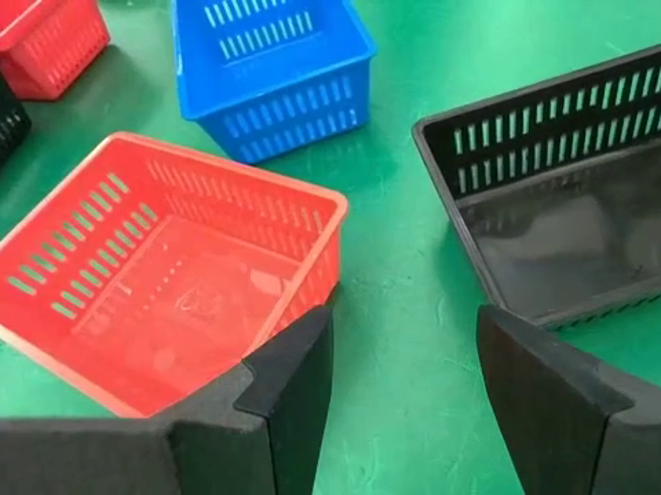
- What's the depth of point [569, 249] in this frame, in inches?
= 8.2
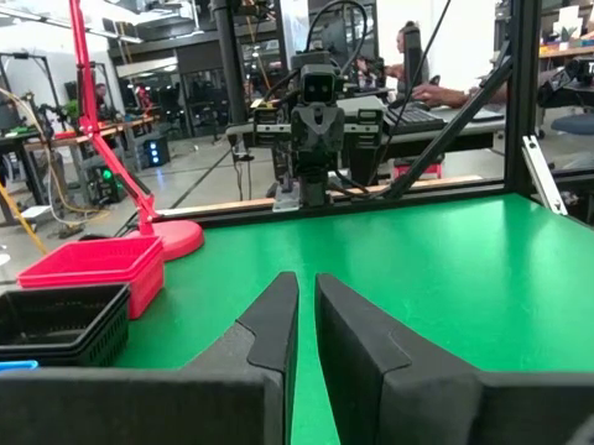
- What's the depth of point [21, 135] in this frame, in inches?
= 147.6
